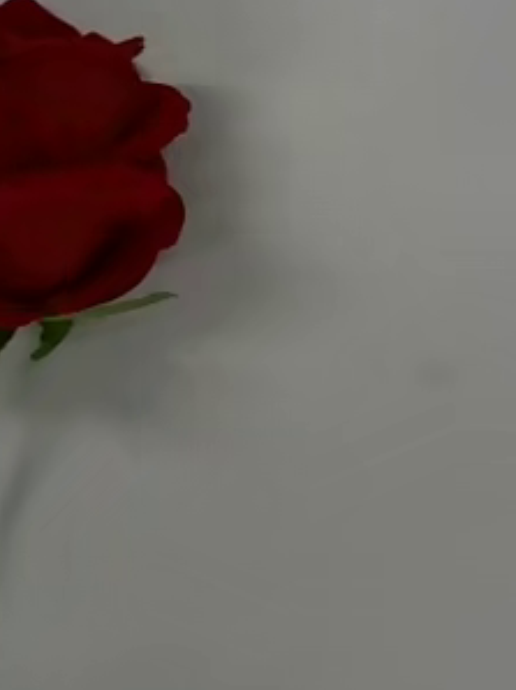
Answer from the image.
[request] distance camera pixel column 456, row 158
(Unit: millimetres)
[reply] Close to 207 millimetres.
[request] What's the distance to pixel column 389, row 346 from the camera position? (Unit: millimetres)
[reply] It's roughly 217 millimetres from the lens.
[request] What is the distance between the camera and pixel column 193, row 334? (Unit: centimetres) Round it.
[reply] Roughly 23 centimetres.
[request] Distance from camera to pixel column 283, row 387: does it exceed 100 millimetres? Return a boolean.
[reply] true
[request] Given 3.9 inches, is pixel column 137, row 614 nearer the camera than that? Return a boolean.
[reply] false
